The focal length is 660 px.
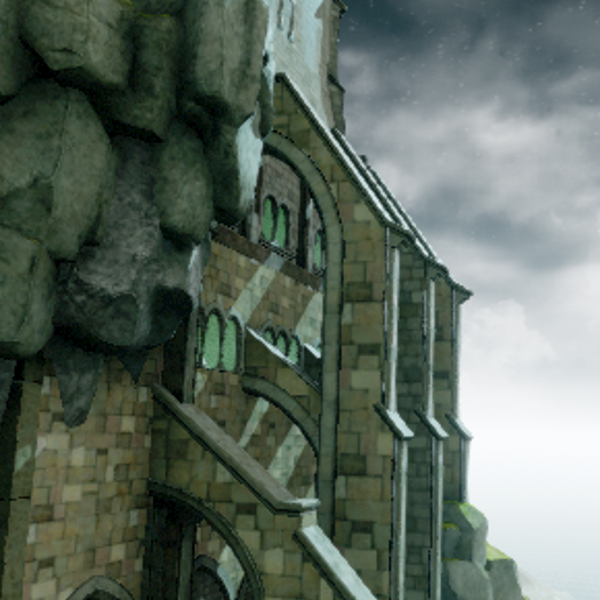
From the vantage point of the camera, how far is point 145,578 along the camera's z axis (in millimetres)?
17440

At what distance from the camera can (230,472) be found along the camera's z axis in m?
16.8

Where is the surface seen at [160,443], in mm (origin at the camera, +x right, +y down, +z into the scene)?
(-3502, 3835, 17993)

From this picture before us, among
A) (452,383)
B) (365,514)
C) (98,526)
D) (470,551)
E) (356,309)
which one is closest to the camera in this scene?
(98,526)

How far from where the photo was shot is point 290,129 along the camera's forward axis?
23.3m

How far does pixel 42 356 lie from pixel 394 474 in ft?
32.3

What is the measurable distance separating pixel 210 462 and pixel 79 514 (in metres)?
3.13

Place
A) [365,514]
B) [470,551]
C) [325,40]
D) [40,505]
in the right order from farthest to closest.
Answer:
[325,40], [470,551], [365,514], [40,505]

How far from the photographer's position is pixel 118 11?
1517cm

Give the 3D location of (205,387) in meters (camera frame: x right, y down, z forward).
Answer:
(-2.64, 2.70, 20.42)

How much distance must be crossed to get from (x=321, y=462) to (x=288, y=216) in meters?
10.4

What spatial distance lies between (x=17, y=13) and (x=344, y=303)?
11.1 metres

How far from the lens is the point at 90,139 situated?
15040 mm

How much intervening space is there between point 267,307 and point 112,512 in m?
9.34

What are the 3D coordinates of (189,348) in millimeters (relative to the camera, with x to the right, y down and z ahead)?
(-2829, 1386, 18641)

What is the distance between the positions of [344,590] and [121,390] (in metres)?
7.37

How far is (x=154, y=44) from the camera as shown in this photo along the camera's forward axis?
15.4 metres

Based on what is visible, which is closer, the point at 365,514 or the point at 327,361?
the point at 365,514

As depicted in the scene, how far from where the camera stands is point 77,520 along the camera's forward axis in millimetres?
15818

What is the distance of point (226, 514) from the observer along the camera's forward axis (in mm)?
16698

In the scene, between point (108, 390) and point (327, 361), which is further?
point (327, 361)

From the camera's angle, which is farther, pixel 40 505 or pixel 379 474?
pixel 379 474

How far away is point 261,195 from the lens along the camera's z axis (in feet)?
81.5
